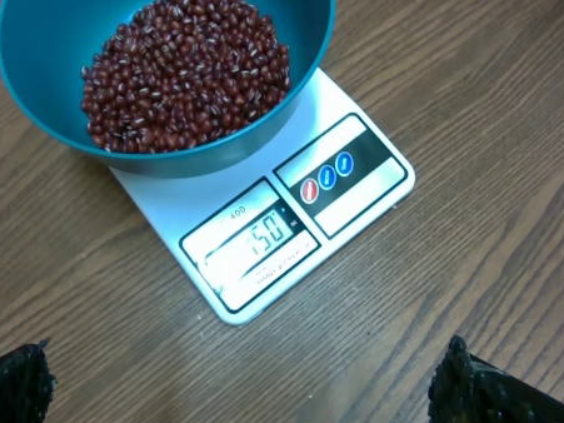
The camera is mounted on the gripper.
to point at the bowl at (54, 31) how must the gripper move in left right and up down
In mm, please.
112 millimeters left, 70 millimeters up
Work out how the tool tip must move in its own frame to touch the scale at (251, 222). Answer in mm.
2 millimeters right, 35 millimeters down, 152 millimeters forward
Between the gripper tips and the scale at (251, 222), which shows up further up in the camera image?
The scale at (251, 222)
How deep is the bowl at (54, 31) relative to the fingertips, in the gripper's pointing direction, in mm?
Roughly 187 millimeters
